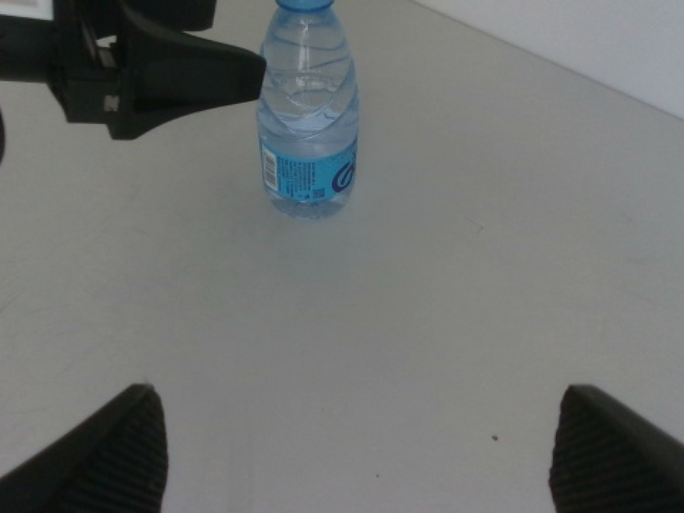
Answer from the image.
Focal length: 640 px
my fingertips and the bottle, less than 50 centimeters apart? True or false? True.
